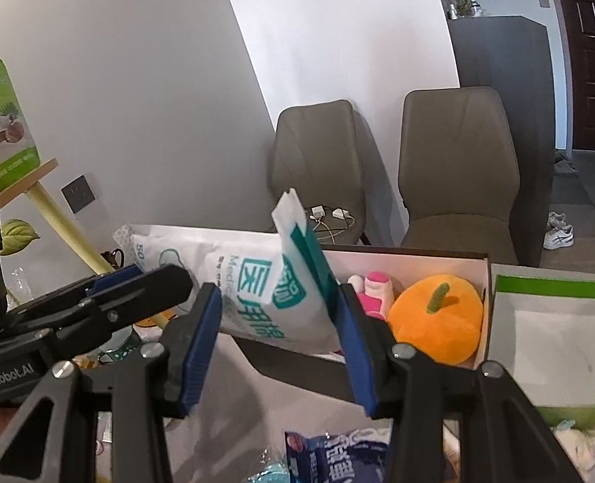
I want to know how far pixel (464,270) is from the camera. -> 0.399 meters, roughly.
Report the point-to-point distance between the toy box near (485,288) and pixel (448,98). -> Somewhere around 0.850 meters.
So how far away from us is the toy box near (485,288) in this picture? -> It's 0.365 meters away.
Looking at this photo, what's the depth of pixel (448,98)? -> Estimated at 0.928 meters.
